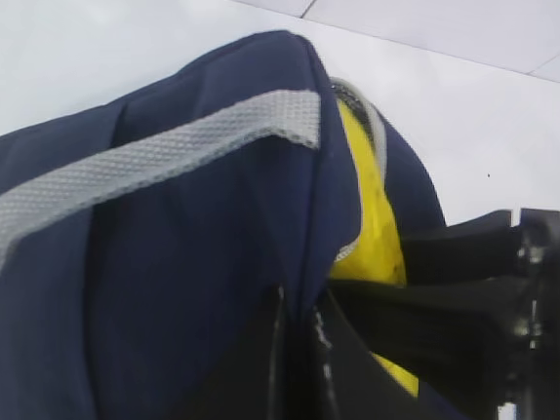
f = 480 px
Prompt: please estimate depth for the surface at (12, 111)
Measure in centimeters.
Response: 35 cm

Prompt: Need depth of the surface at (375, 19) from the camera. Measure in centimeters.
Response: 55 cm

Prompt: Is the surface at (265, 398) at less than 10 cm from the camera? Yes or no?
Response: yes

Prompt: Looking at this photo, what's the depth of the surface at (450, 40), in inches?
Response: 24 in

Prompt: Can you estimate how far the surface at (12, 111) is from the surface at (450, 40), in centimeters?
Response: 50 cm

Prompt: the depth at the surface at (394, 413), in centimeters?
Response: 7 cm

